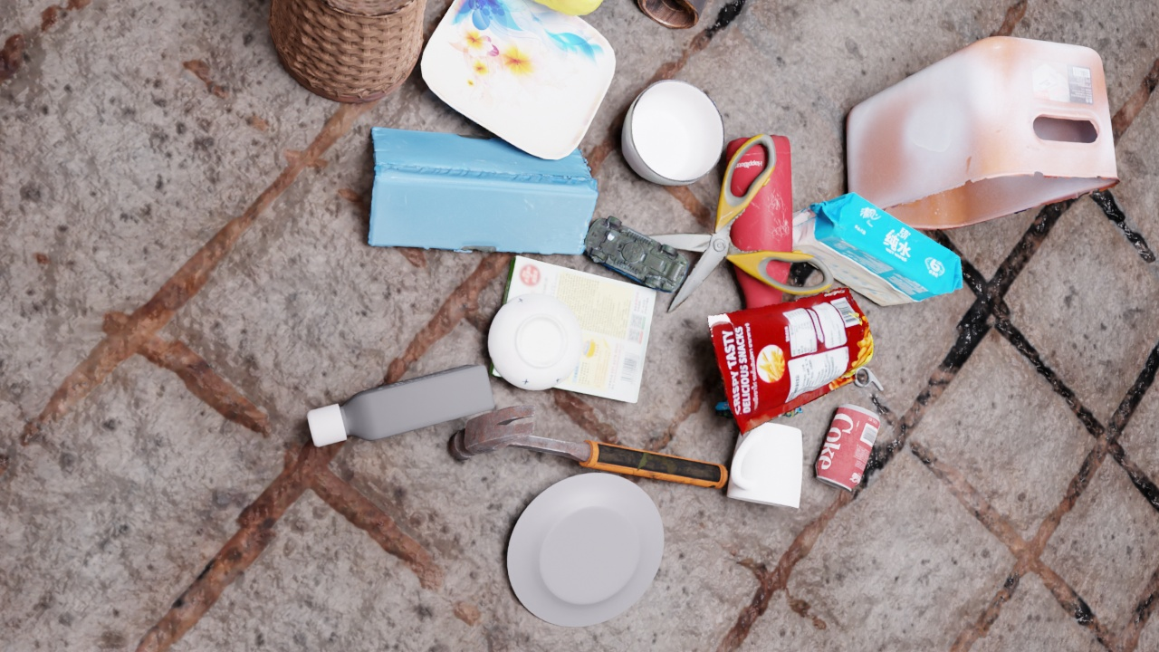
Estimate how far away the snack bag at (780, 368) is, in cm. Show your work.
Opposite edges: (721, 376), (872, 336)
Real span: about 17.6 cm
Apparent span = sqrt((872 - 721)^2 + (376 - 336)^2) = 156 px
Focal length: about 830 px
Distance = focal length * real span / apparent span = 830 * 17.6 / 156 = 93.6 cm
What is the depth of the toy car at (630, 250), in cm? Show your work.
Opposite edges: (587, 231), (684, 280)
Real span: about 12.2 cm
Apparent span = sqrt((684 - 587)^2 + (280 - 231)^2) = 109 px
Distance = focal length * real span / apparent span = 830 * 12.2 / 109 = 92.9 cm
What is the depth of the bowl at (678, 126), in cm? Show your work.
Opposite edges: (672, 79), (672, 185)
Real span: about 12.0 cm
Apparent span = 185 - 79 = 106 px
Distance = focal length * real span / apparent span = 830 * 12.0 / 106 = 94.0 cm
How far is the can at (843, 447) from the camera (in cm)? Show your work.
Opposite edges: (861, 407), (834, 485)
Real span: about 10.1 cm
Apparent span = sqrt((861 - 834)^2 + (485 - 407)^2) = 83 px
Distance = focal length * real span / apparent span = 830 * 10.1 / 83 = 101.0 cm
